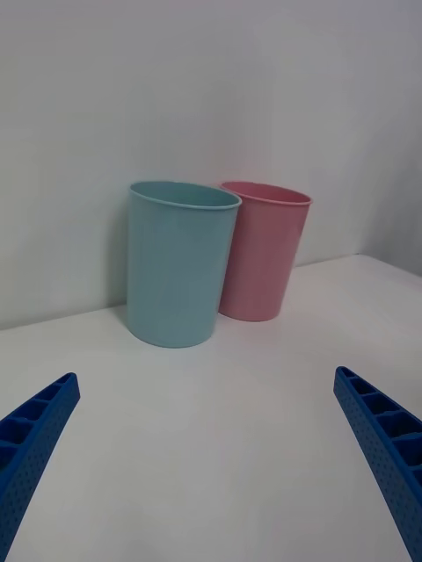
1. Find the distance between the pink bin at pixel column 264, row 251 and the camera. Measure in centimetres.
56.5 cm.
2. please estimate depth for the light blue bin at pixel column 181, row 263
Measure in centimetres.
46.3 cm.
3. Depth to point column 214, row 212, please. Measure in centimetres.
44.1 cm.
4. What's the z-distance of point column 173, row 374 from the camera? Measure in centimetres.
46.2 cm.
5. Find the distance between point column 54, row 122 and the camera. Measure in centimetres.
44.7 cm.
